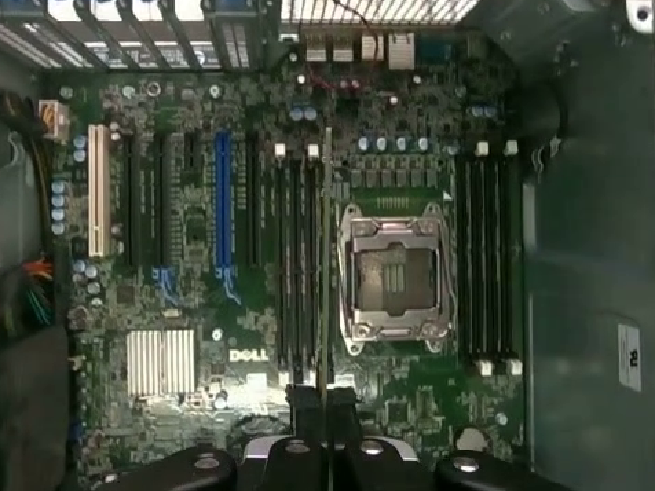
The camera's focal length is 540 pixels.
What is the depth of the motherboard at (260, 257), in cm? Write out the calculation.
Physical size ~ 31.2 cm
Edges: (59, 271), (519, 241)
Apparent size = sqrt((519 - 59)**2 + (271 - 241)**2) = 461 px
Distance from the camera = focal length * physical size / apparent size = 540 * 31.2 / 461 = 36.5 cm
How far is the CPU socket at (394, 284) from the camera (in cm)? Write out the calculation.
Physical size ~ 8.4 cm
Edges: (392, 217), (397, 340)
Apparent size = sqrt((397 - 392)**2 + (340 - 217)**2) = 123 px
Distance from the camera = focal length * physical size / apparent size = 540 * 8.4 / 123 = 36.9 cm
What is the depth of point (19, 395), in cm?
27.9
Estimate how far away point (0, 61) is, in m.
0.311
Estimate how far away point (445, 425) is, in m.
0.374
